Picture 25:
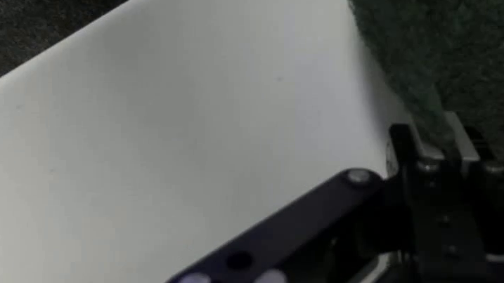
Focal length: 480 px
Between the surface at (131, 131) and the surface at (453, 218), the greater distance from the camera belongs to the surface at (131, 131).
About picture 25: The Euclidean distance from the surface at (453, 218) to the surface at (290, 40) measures 87 mm.
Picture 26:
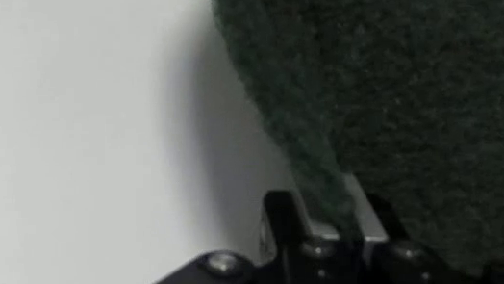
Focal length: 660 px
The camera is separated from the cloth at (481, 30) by 161 mm.
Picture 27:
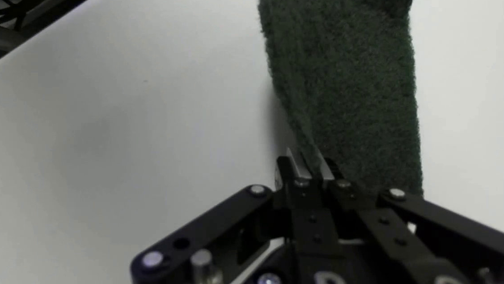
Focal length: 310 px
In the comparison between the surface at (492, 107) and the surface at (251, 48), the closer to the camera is the surface at (251, 48).
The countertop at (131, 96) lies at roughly 158 mm from the camera.
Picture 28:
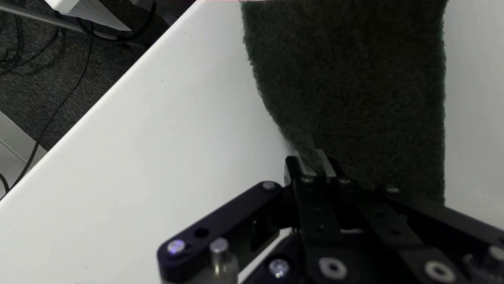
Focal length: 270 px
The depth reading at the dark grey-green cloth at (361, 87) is 155 mm.
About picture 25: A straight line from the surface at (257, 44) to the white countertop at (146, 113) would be 47 mm long.
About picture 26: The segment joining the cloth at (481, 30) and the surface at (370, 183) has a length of 44 mm.
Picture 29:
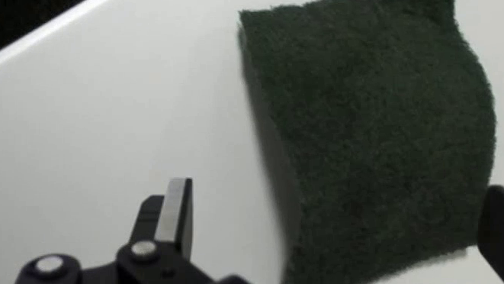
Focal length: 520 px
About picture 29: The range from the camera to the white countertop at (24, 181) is 191 mm.
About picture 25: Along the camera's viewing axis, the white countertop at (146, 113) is 177 mm out.
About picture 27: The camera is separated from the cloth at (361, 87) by 169 mm.
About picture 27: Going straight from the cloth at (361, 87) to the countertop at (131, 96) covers 123 mm.
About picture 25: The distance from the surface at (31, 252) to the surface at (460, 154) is 163 mm.
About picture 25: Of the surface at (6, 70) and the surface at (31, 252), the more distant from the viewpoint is the surface at (6, 70).
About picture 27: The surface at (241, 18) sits 167 mm from the camera.
